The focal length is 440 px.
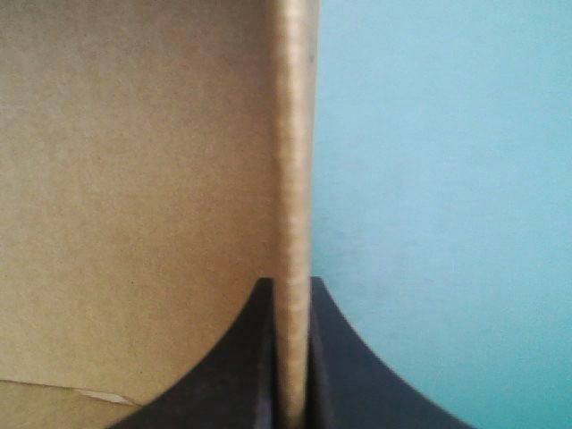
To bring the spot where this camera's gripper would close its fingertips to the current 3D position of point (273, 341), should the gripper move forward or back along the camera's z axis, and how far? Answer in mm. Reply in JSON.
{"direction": "back", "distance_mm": 34}

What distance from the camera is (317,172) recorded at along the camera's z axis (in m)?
0.310

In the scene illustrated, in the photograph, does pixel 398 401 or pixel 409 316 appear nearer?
pixel 398 401

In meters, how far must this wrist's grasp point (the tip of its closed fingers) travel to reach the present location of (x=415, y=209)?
0.207

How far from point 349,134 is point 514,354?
0.613 ft

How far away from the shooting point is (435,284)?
303 mm

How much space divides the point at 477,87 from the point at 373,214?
0.388 feet

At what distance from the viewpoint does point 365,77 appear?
31.4cm

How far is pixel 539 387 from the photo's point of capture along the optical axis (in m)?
0.301

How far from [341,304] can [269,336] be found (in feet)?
0.739

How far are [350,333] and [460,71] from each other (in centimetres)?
27.9

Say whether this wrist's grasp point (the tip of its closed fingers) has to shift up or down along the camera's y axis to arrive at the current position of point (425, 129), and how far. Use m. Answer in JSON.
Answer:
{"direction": "up", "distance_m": 0.078}

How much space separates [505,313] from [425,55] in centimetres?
18.7

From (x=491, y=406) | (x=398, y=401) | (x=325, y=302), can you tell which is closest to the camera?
(x=398, y=401)

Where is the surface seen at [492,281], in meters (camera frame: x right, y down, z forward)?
(0.142, 0.060, 0.304)

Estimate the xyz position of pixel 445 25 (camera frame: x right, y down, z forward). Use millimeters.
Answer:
(115, -120, 319)

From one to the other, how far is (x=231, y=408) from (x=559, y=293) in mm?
313

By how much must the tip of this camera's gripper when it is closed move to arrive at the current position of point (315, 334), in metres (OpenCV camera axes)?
(0.005, -0.004, -0.034)

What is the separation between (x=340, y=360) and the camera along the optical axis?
3.13 inches

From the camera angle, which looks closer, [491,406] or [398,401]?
[398,401]

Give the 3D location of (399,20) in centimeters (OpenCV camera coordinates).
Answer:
(8.1, -12.4, 31.7)

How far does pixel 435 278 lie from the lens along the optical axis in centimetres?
30.4

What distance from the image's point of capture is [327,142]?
31.1cm

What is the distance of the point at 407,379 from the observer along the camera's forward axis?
0.980 feet

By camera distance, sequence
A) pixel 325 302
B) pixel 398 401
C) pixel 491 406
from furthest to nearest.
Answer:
pixel 491 406
pixel 325 302
pixel 398 401

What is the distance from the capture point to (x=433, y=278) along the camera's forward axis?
0.996 ft
